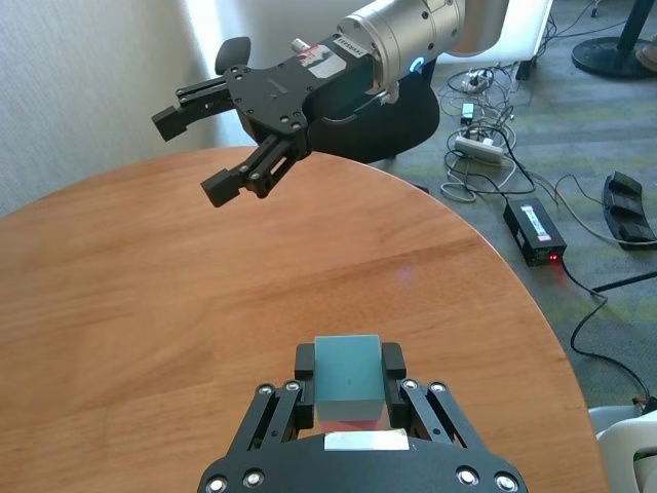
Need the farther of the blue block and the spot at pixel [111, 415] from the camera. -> Looks like the spot at pixel [111, 415].
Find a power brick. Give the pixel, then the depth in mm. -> [534, 227], 1260 mm
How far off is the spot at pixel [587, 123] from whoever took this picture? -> That's 1716 mm.
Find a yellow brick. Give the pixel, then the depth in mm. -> No yellow brick in view, so I can't say.
